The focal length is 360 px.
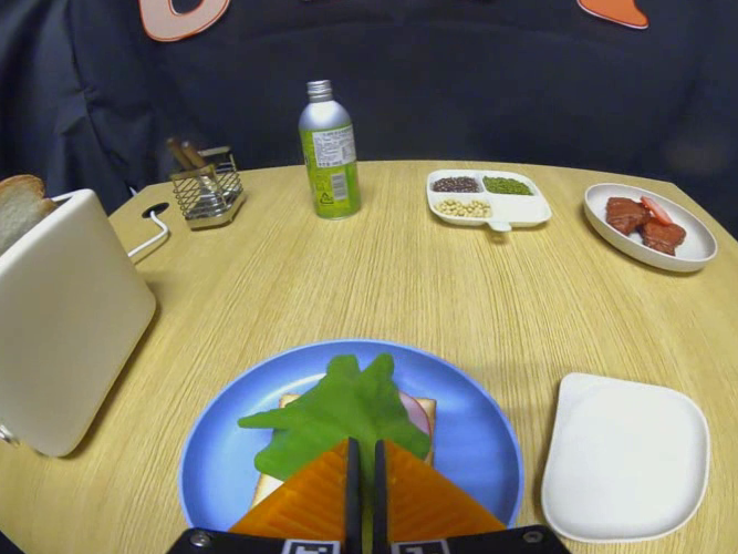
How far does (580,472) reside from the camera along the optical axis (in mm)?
170

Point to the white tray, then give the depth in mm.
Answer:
(624,455), 171 mm

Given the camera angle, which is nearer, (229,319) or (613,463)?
(613,463)

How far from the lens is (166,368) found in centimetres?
27.3

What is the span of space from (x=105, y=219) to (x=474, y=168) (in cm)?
54.3

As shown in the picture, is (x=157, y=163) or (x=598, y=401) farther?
(x=157, y=163)

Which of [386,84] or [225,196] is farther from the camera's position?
[386,84]

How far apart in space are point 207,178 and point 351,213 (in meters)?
0.202

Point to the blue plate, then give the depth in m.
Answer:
(226, 449), 0.191 m

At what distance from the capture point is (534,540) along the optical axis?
0.185 feet

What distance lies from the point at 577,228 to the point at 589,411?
0.977 ft

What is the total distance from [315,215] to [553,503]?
1.475 feet

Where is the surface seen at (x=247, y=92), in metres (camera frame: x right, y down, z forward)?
(-0.256, -0.456, 0.650)

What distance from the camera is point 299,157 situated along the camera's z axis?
2.438 feet

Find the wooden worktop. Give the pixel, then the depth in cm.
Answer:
(381, 273), 36.6 cm

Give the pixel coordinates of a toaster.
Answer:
[43,328]

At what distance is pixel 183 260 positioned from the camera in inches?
16.33

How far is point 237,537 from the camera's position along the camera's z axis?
6.1 cm

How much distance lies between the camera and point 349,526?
7.7 cm

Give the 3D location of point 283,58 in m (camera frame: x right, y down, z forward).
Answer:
(-0.166, -0.501, 0.580)

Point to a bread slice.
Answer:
(0,217)

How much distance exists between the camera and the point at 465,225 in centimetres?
43.0
